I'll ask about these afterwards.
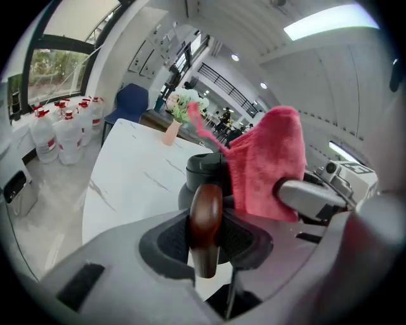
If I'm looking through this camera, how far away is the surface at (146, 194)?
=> Approx. 23.1 cm.
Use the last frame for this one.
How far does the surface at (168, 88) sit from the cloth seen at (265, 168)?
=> Approx. 370.5 cm.
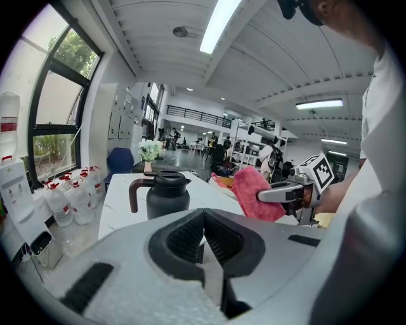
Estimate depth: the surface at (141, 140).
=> Approx. 244.2 cm.
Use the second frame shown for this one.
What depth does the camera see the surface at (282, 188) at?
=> Approx. 16.5 cm.
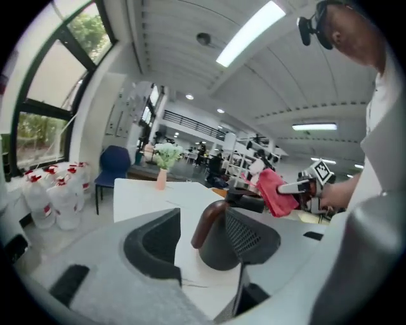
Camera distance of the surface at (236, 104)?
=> Approx. 270.6 cm.
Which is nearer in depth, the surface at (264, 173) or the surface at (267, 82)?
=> The surface at (264, 173).
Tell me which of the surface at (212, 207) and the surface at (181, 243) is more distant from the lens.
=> The surface at (181, 243).
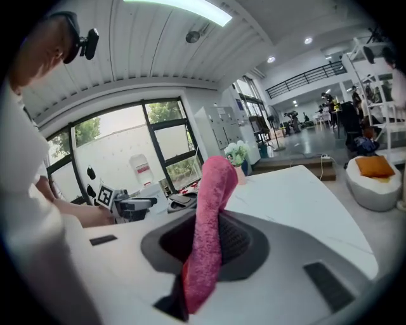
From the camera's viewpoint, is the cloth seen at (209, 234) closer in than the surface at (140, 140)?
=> Yes.
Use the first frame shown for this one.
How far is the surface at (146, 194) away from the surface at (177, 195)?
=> Approx. 10.0 cm.
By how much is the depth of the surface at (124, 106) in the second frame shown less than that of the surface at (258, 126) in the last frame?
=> 199.6 cm.
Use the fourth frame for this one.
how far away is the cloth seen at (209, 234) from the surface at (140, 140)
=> Approx. 217.9 cm.
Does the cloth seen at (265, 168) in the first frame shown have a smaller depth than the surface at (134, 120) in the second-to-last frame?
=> Yes.
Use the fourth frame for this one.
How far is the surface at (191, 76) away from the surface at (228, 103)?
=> Approx. 146.7 cm.
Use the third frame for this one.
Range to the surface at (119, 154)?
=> Approx. 110.4 cm.
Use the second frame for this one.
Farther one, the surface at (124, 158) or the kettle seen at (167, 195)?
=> The surface at (124, 158).
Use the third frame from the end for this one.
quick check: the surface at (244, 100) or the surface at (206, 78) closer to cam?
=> The surface at (206, 78).
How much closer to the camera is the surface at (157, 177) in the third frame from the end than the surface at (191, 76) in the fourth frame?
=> 171.4 cm.
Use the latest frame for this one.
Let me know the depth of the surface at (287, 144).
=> Approx. 284.0 cm.
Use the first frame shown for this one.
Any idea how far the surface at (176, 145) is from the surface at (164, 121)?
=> Approx. 212.7 cm.
